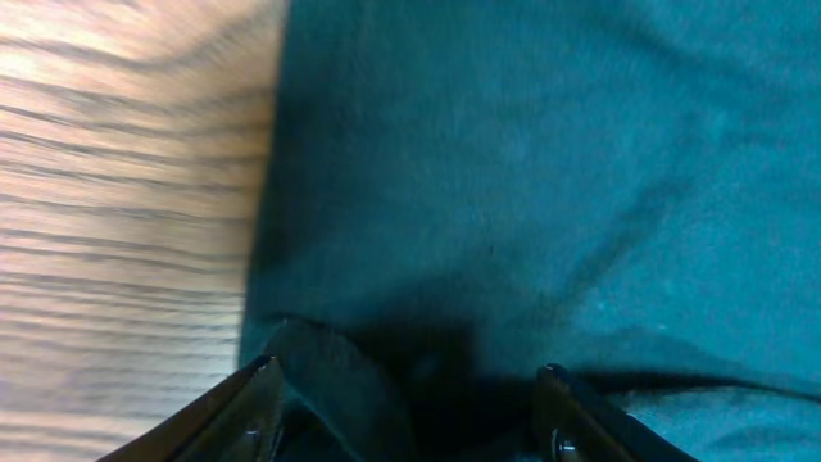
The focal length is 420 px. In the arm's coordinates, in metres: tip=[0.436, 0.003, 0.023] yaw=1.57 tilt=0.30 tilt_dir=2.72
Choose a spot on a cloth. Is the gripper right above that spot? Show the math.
Cloth: pixel (543, 204)
Spot straight below the gripper: (396, 330)
Error right in the image: about 0.042 m
Error up in the image: about 0.036 m
Image right, in the arm's axes = (cos(yaw), sin(yaw)) = (cos(1.57), sin(1.57)) = (0.001, 1.000)
Image up, in the arm's axes = (-sin(yaw), cos(yaw)) = (-1.000, 0.001)
Move = error right * image right + error up * image up = 0.042 * (0.001, 1.000) + 0.036 * (-1.000, 0.001) = (-0.036, 0.042) m
Target = tip + move = (0.436, 0.003) + (-0.036, 0.042) = (0.400, 0.045) m
Length of the move = sqrt((-0.036)^2 + 0.042^2) = 0.055 m
Lined up (within 0.02 m)? 0.055 >= 0.02, so no
